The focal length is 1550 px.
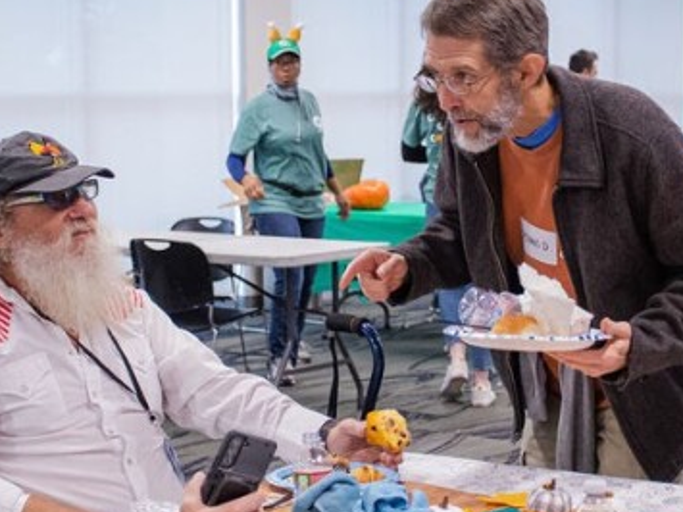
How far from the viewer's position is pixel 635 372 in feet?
8.04

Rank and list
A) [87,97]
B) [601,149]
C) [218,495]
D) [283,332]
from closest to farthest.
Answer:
1. [218,495]
2. [601,149]
3. [283,332]
4. [87,97]

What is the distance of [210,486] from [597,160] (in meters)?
0.89

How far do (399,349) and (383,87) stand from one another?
11.5 feet

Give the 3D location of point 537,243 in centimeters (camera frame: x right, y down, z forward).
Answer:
(36, -2, 279)

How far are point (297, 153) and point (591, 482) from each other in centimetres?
612

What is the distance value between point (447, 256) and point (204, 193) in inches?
304

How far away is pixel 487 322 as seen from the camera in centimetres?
259

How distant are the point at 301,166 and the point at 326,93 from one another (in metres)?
3.03

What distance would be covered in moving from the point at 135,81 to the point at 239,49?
0.95 m

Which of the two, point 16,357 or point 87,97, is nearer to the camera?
point 16,357

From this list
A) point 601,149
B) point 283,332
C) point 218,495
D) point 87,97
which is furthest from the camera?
point 87,97

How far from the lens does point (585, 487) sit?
8.20ft

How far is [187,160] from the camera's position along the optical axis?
10537 mm

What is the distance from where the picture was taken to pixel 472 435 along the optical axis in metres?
6.72

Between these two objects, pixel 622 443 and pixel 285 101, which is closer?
pixel 622 443

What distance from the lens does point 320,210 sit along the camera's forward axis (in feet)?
28.6

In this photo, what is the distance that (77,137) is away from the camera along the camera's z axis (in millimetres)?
9848

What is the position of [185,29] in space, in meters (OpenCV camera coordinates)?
(-1.05, -1.52, 10.43)

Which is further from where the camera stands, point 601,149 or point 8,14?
point 8,14

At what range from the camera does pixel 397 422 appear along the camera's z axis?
2.63 metres

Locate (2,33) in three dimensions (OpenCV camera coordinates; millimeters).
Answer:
(-2034, -1337, 9331)

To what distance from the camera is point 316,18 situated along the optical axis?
11383mm
